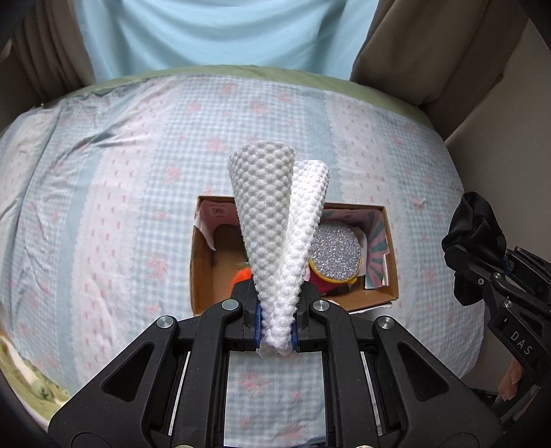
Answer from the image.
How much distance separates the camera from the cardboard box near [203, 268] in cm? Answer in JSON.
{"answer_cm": 30.2}
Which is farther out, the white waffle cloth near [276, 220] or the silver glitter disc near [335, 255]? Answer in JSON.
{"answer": "silver glitter disc"}
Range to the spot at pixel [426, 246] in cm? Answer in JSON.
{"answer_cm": 43.8}
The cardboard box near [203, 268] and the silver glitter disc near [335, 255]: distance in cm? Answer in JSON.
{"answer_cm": 20.9}
